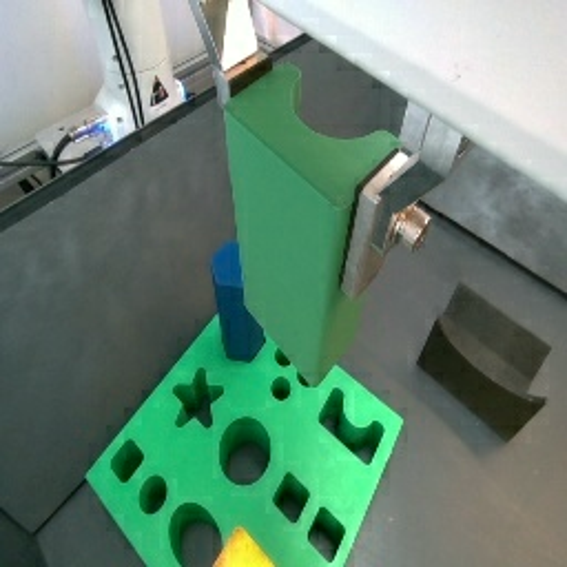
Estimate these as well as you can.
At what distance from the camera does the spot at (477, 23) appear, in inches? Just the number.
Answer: 2.5
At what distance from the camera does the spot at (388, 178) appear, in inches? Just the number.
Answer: 4.3
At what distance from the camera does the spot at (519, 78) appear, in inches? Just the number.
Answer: 2.4
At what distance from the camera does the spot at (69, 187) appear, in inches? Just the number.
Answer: 14.7
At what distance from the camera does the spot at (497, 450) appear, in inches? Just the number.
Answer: 15.7
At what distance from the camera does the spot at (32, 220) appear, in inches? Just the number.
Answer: 13.8
